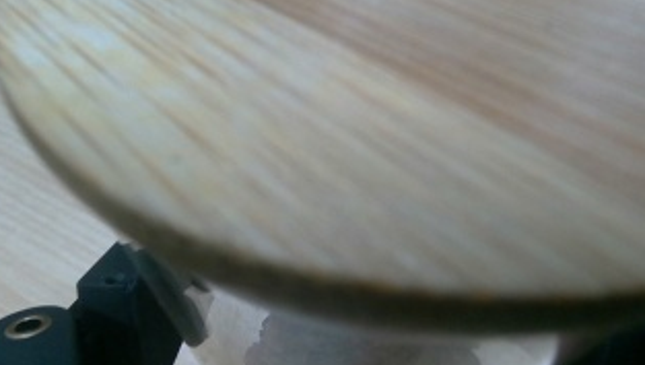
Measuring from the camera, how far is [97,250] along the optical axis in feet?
0.640

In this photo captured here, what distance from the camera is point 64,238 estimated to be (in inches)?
7.84

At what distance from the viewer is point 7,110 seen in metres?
0.250

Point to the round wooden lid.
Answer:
(411, 106)

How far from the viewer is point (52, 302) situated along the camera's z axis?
18.0cm

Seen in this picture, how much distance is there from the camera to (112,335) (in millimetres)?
70

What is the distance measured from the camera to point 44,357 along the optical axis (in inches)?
2.31

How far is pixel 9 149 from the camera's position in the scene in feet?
0.758
